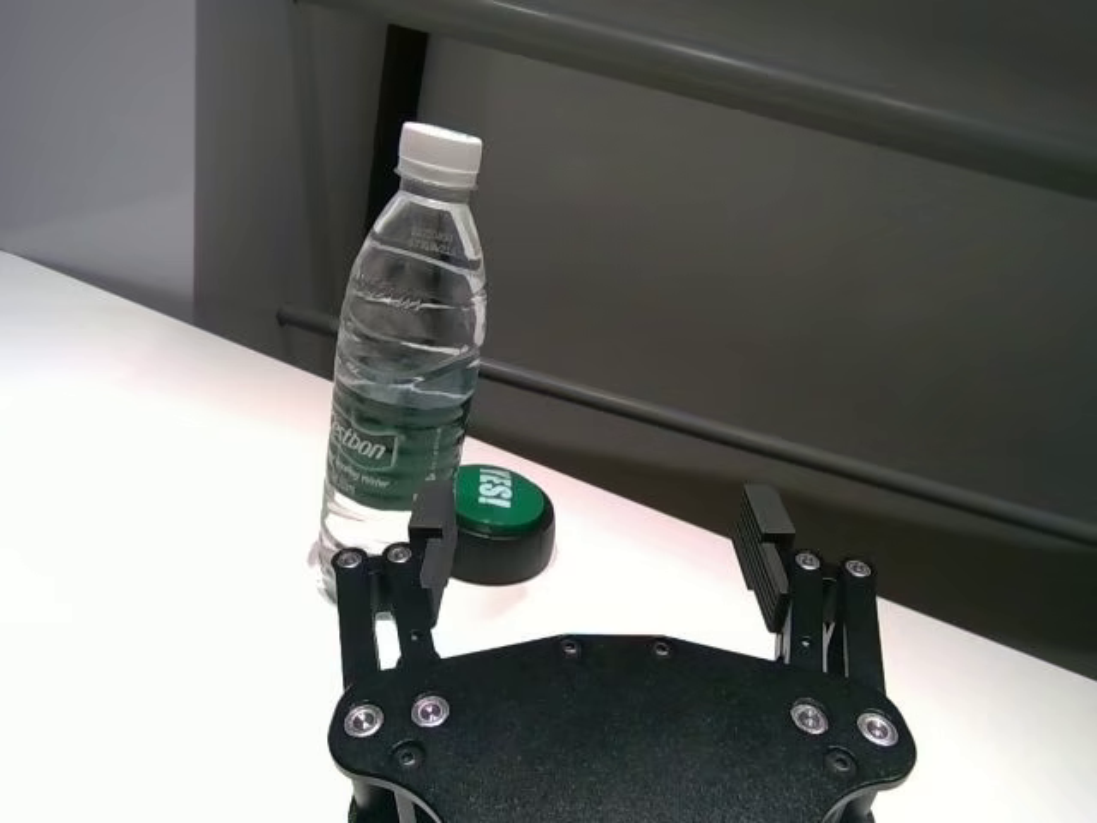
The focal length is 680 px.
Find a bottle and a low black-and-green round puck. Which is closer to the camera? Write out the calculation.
Bottle: pixel (408, 343), depth ≈ 25.5 cm
Low black-and-green round puck: pixel (504, 515), depth ≈ 37.3 cm
Compare the depths: 25.5 < 37.3
Closer: bottle
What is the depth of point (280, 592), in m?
0.333
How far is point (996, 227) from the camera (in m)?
0.770
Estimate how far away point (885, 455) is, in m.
0.901
